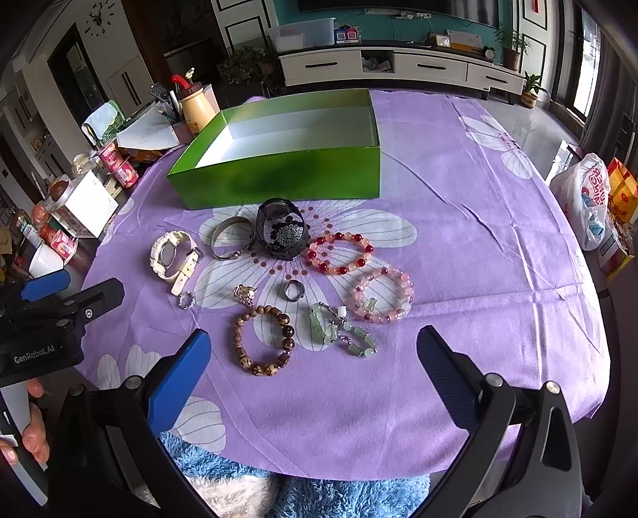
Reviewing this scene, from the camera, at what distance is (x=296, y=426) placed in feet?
0.54

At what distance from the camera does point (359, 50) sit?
125.9 cm

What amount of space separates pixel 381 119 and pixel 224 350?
449 mm

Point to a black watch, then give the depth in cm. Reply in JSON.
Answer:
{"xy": [282, 230], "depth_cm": 28.1}

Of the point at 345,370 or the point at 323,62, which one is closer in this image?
the point at 345,370

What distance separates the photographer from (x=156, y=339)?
226 millimetres

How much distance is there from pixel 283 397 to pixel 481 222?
0.28 m

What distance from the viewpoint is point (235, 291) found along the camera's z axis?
0.755 feet

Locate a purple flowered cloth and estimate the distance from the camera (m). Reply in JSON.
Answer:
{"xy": [458, 222], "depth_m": 0.246}

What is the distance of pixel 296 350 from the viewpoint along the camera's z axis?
20.4 cm

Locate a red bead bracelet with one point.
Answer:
(339,253)

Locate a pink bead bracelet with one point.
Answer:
(383, 294)

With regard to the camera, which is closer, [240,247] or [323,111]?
[240,247]

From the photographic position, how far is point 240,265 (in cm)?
26.4

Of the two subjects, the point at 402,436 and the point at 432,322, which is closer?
the point at 402,436

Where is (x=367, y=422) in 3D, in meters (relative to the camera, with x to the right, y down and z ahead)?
(0.040, 0.128, 0.158)

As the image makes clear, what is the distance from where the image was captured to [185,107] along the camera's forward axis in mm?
400

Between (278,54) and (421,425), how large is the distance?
81.13 inches

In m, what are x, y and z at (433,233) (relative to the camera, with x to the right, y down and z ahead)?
(0.128, -0.028, 0.244)

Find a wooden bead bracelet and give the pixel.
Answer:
(263, 339)

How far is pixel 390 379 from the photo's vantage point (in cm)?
17.5

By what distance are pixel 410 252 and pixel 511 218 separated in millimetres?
159
